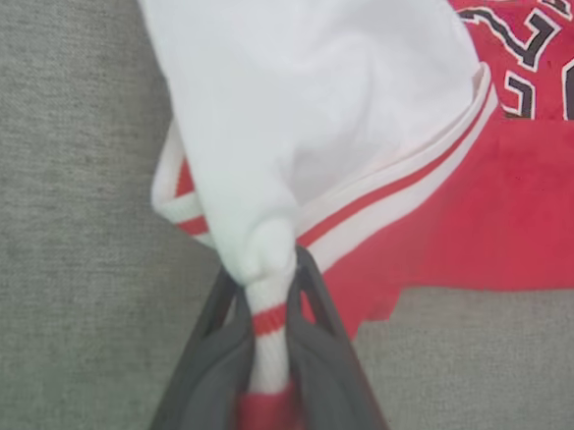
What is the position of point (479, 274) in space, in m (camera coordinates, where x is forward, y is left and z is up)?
(0.203, -0.081, -0.025)

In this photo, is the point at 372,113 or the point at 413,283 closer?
the point at 372,113

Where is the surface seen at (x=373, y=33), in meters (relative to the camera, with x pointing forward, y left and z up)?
(0.141, -0.025, 0.053)

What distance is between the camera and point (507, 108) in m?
0.22

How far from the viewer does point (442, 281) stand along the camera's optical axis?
196 millimetres

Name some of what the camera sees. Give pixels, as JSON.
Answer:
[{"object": "bunched sleeve", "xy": [295, 84]}]

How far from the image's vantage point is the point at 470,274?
0.20 m

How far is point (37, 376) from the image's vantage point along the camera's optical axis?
138 millimetres

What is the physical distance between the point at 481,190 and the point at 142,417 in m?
0.15

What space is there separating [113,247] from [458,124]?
0.383 ft

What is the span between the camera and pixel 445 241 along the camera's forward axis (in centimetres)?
19.3

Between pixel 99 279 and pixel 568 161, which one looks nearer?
pixel 99 279

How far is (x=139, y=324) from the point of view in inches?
5.96

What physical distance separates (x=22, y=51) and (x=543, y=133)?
211 millimetres

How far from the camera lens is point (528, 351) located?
0.704 feet

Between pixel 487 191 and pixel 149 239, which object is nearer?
pixel 149 239

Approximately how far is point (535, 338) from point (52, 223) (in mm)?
204

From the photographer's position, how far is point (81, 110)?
0.15 meters
